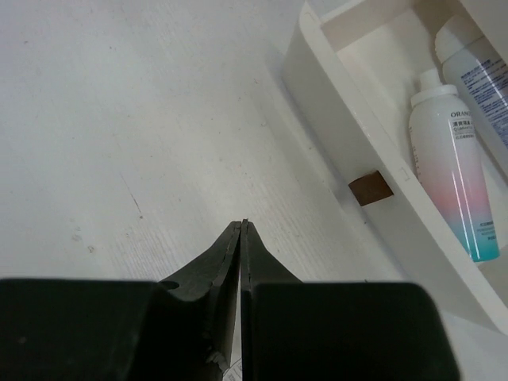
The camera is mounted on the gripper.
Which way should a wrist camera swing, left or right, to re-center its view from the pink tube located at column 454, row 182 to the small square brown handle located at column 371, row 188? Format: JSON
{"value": "left"}

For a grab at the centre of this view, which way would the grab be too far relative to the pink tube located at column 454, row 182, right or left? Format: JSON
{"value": "left"}

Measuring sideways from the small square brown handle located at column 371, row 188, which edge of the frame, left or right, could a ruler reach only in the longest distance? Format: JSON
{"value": "left"}

